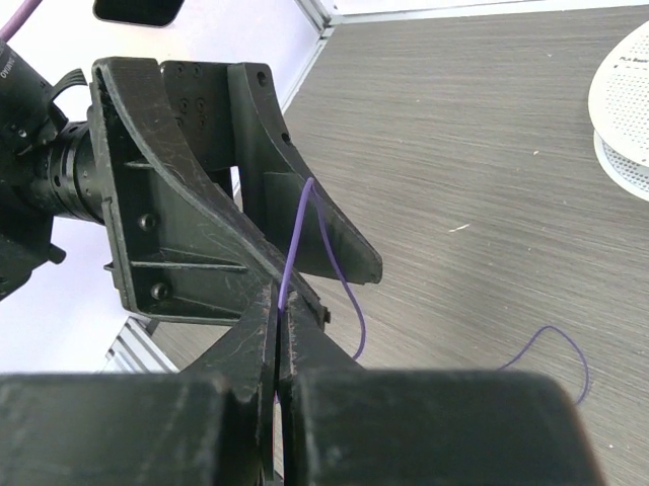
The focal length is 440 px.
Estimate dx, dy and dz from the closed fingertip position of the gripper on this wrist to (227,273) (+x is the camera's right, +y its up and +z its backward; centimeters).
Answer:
(-2.2, 0.8, -1.9)

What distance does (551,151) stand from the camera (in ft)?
1.74

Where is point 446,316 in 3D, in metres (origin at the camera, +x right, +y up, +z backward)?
(0.139, -0.084, -0.513)

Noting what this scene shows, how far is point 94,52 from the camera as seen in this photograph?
65.7 centimetres

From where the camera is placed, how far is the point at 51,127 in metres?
0.21

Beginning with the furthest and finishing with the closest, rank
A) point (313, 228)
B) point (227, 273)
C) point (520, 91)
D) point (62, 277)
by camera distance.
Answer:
point (62, 277) → point (520, 91) → point (313, 228) → point (227, 273)

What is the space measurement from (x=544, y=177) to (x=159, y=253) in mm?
475

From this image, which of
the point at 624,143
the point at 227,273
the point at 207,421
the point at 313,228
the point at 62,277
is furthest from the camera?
the point at 62,277

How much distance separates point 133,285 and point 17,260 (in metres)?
0.12

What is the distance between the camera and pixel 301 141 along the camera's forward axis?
0.78m

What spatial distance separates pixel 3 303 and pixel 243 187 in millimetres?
669

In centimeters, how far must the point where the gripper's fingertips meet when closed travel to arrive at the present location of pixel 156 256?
6.1

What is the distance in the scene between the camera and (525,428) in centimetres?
3.3

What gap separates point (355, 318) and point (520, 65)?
401 millimetres

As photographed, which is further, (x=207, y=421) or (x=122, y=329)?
(x=122, y=329)

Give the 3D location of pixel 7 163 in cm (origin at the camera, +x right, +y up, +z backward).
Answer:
(-15.6, 3.9, -20.2)

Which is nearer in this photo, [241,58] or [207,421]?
[207,421]

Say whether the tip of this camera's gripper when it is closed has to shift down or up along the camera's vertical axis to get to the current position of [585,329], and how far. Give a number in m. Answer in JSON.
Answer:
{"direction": "down", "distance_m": 0.063}

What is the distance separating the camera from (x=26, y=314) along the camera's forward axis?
69.7cm

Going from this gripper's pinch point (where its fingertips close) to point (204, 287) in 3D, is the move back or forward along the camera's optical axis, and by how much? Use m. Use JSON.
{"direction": "forward", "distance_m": 0.026}

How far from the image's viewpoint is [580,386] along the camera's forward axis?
41.9 cm

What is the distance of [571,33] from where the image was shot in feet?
1.91

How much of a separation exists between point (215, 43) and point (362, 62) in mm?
271

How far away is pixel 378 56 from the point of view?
2.509ft

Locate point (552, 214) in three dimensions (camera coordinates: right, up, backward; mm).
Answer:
(248, 31, -499)

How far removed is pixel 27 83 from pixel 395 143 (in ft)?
1.74

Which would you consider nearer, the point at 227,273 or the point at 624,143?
the point at 227,273
